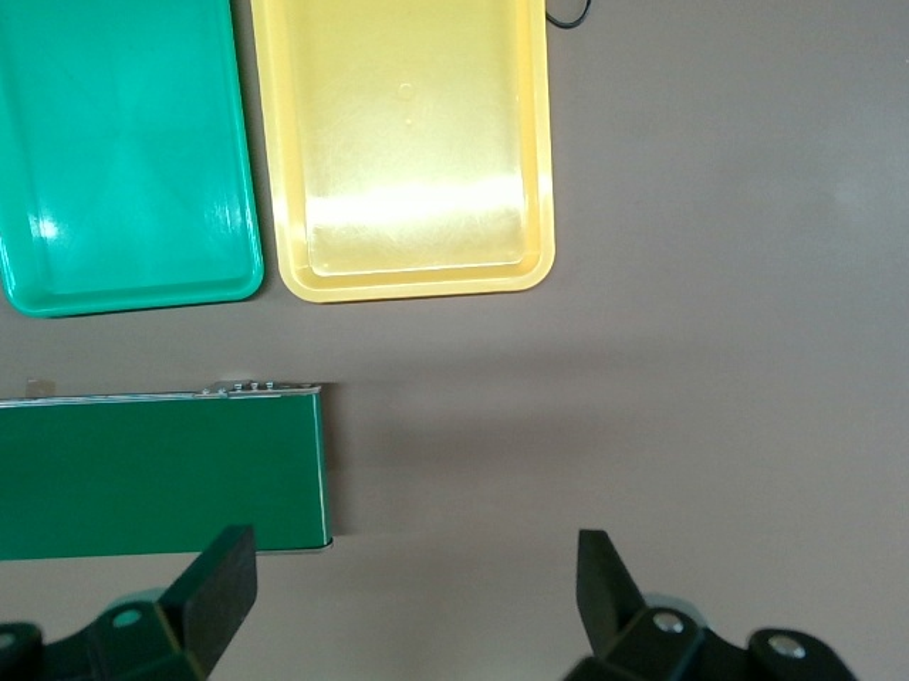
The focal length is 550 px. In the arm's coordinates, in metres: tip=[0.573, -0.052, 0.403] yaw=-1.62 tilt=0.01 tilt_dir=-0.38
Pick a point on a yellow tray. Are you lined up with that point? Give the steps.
Yellow tray: pixel (533, 142)
Spot straight below the gripper: (442, 360)
Error right in the image ~ 0.091 m
Error up in the image ~ 0.211 m
Image right, in the arm's axes = (cos(yaw), sin(yaw)) = (cos(-1.62), sin(-1.62)) = (-0.049, -0.999)
Image up, in the arm's axes = (-sin(yaw), cos(yaw)) = (0.999, -0.049)
Move = error right * image right + error up * image up = 0.091 * (-0.049, -0.999) + 0.211 * (0.999, -0.049) = (0.206, -0.101) m
Target = tip + move = (0.573, -0.052) + (0.206, -0.101) = (0.779, -0.153) m
Distance to move = sqrt(0.206**2 + (-0.101)**2) = 0.229 m
Lined up (within 0.02 m)? 0.229 >= 0.02, so no
